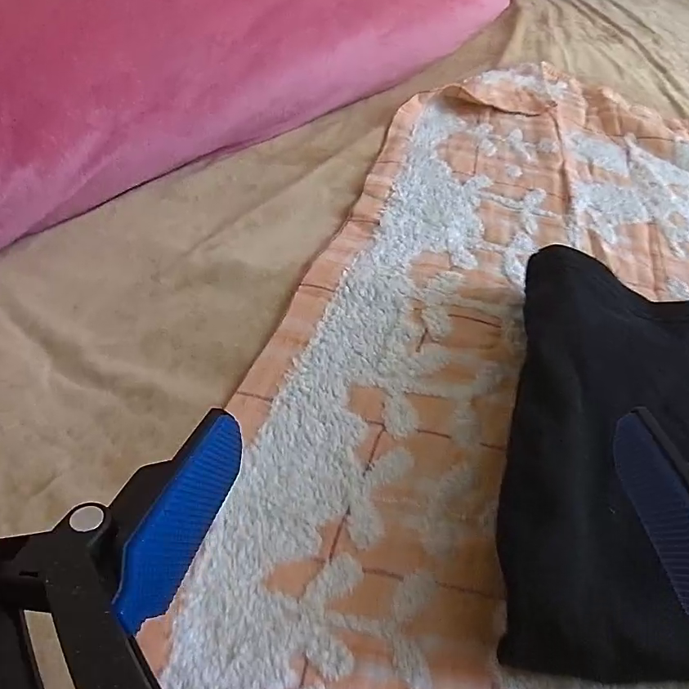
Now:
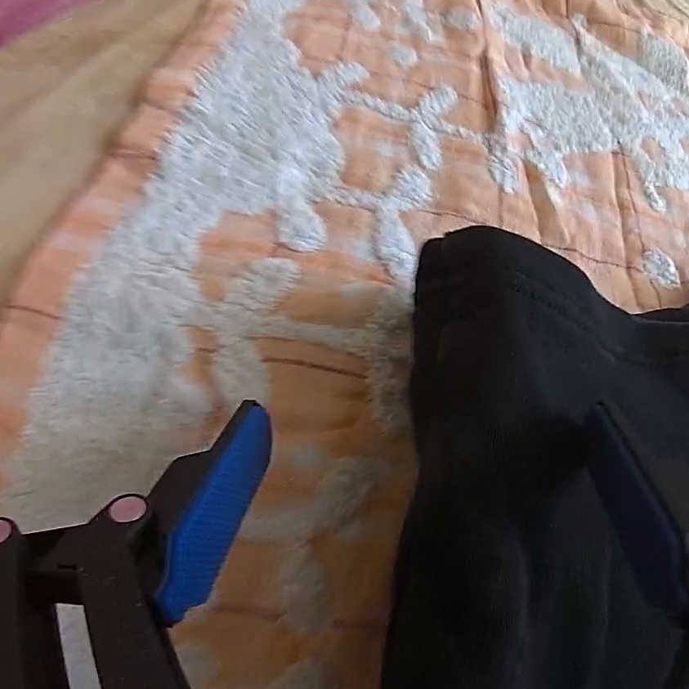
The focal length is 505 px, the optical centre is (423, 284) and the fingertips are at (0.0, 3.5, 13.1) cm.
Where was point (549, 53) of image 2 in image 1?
[606, 163]
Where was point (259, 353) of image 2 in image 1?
[446, 311]
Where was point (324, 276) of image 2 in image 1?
[478, 281]
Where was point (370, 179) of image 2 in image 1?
[498, 238]
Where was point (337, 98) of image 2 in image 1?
[476, 195]
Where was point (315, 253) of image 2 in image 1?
[472, 270]
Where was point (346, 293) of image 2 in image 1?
[490, 288]
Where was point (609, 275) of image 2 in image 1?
[641, 291]
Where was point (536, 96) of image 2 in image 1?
[596, 192]
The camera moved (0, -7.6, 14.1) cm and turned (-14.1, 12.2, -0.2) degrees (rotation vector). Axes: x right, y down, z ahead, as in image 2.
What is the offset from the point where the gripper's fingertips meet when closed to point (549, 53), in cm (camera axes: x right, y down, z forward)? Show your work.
Same point in image 1: (606, 163)
Lens distortion: too large to triangulate
Depth: about 28.1 cm
Right of the camera: about 7.7 cm
Down from the camera: about -14.2 cm
Offset = (right, down, depth) - fingertips = (7.7, -14.2, 28.1) - (0.0, 3.5, 13.1) = (7.7, -17.7, 15.0) cm
Would the fingertips close on that exact spot? no
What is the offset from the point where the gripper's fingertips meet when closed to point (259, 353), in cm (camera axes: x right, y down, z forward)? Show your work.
Same point in image 1: (446, 311)
Lens distortion: small
Corrected for the turn = (446, 311) rotated by (14.1, -12.2, 0.2) degrees = (337, 184)
Parallax in y = 184 - 353 = -169 px
Pixels from centre = 184 - 284 = -100 px
Depth = (focal length * move down - pixels from centre * move ahead) / parallax = (505 * (-7.6) - (-100) * 14.1) / (-169) = (-3838 - (-1410)) / (-169) = -2428 / (-169) = 14.4 cm
Right of the camera: about -4.9 cm
Down from the camera: about 2.1 cm
Offset = (right, down, depth) - fingertips = (-4.9, 2.1, 14.4) - (0.0, 3.5, 13.1) = (-4.9, -1.4, 1.3) cm
Would the fingertips close on that exact spot? no
